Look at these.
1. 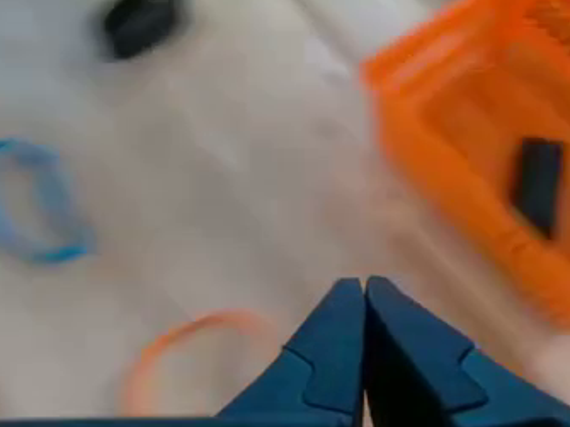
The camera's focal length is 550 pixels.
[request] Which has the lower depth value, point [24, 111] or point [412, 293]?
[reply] point [412, 293]
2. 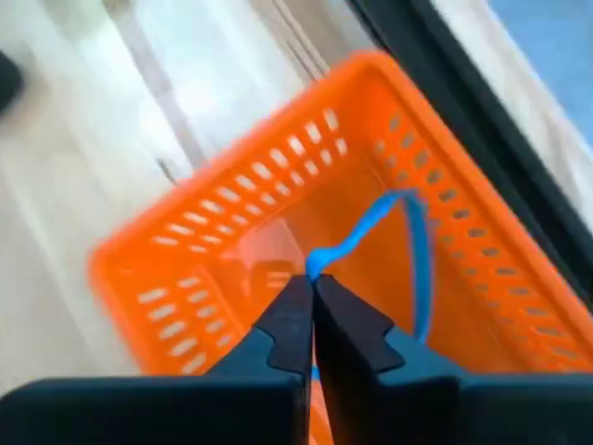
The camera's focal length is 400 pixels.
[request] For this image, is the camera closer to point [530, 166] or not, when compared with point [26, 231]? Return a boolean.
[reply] true
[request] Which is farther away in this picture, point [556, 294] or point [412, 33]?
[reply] point [412, 33]
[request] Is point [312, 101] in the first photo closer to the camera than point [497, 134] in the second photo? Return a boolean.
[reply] false
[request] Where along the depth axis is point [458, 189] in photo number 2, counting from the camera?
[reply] ~0.116 metres
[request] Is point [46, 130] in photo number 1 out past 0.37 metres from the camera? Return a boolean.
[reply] false
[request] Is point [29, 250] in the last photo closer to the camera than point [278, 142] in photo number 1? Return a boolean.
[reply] true
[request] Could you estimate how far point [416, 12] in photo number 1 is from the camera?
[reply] ~0.311 metres
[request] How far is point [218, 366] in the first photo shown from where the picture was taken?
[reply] ~0.238 metres
